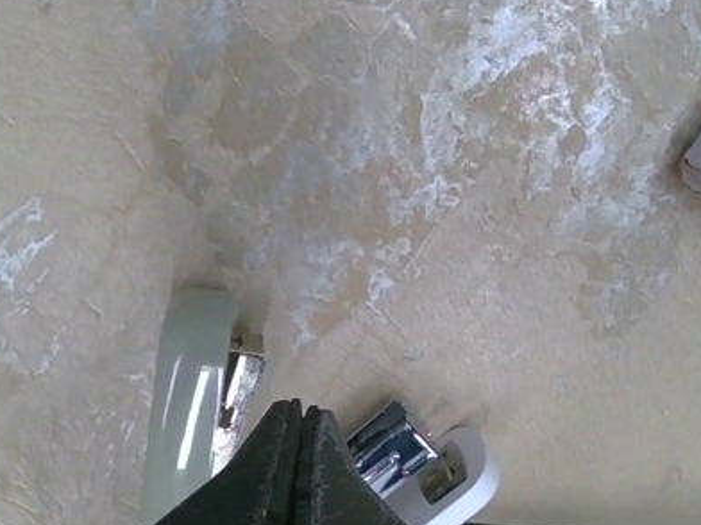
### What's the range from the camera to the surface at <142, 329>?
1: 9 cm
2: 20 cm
2

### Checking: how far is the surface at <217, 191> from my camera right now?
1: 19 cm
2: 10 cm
1

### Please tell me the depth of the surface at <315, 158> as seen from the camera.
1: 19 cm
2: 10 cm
1

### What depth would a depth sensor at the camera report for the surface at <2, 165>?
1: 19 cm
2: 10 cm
1

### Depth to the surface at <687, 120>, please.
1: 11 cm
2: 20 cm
2

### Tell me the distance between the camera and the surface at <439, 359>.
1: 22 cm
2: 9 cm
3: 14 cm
1

